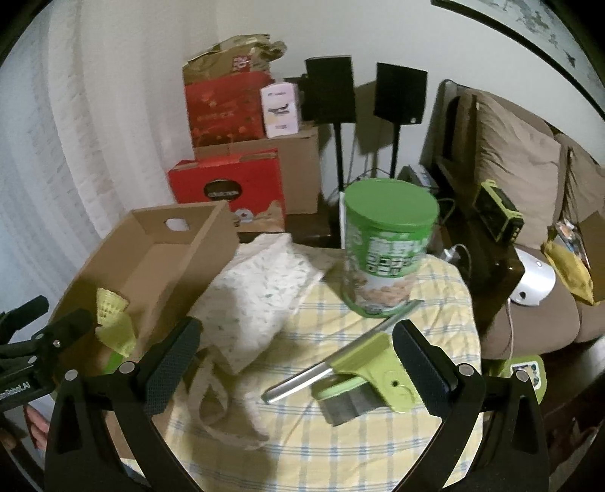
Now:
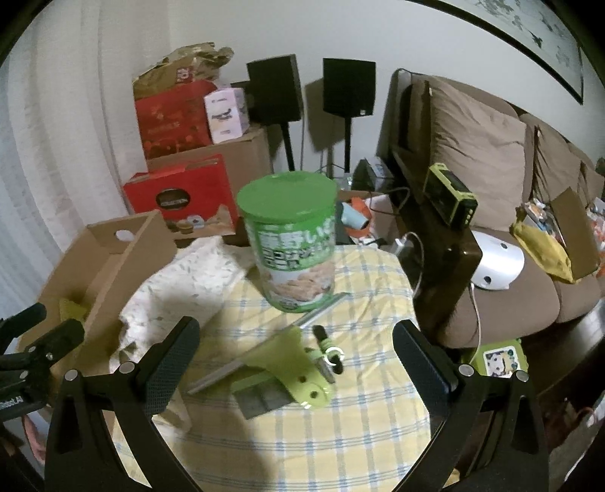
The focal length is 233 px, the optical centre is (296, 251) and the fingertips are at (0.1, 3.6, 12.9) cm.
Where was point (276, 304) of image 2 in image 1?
[358, 309]
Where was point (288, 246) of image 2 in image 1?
[396, 254]
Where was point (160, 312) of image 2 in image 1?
[236, 312]
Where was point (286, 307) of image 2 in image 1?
[369, 313]
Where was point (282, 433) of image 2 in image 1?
[366, 436]
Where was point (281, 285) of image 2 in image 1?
[374, 291]
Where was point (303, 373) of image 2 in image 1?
[395, 378]
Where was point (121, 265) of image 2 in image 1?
[191, 257]
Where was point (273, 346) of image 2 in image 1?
[363, 351]
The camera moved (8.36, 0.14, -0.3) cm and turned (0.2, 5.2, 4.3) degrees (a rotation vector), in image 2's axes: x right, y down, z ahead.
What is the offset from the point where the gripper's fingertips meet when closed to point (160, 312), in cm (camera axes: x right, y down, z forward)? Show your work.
Same point in image 1: (236, 312)
Lens distortion: too large to triangulate
Depth by eye: about 24.6 cm
Right of the camera: about -16.8 cm
Down from the camera: about 7.5 cm
Offset = (right, down, depth) - fingertips = (-16.8, 7.5, 24.6) - (0.1, 3.6, 12.9) = (-16.9, 3.9, 11.7) cm
Would the fingertips close on that exact spot? no
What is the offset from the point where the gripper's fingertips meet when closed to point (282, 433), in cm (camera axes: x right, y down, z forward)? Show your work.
Same point in image 1: (366, 436)
Lens distortion: too large to triangulate
Depth by eye: about 18.4 cm
Right of the camera: about -1.4 cm
Down from the camera: about 18.5 cm
Offset = (right, down, depth) - fingertips = (-1.4, 18.5, 18.4) - (0.1, 3.6, 12.9) = (-1.5, 14.9, 5.5) cm
Would the fingertips close on that exact spot? no
